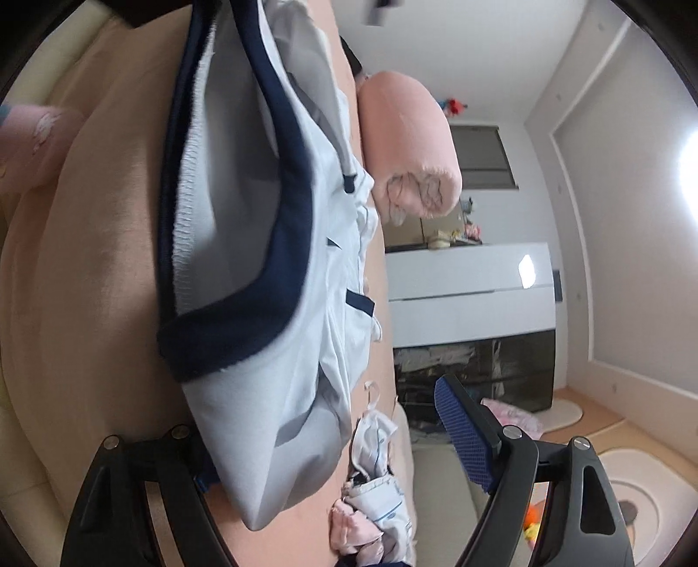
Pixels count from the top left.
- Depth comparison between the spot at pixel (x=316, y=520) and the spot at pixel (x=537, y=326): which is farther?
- the spot at pixel (x=537, y=326)
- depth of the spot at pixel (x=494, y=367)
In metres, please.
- 2.03m
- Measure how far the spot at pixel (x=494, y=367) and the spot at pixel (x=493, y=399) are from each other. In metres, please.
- 0.30m
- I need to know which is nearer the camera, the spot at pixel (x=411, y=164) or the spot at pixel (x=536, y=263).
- the spot at pixel (x=411, y=164)
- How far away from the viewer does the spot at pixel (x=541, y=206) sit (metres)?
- 2.27m
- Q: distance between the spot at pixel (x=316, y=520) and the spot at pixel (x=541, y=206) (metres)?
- 3.28m
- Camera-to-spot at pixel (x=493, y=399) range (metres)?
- 2.03m
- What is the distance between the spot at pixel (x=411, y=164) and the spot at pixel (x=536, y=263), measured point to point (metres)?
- 1.80m
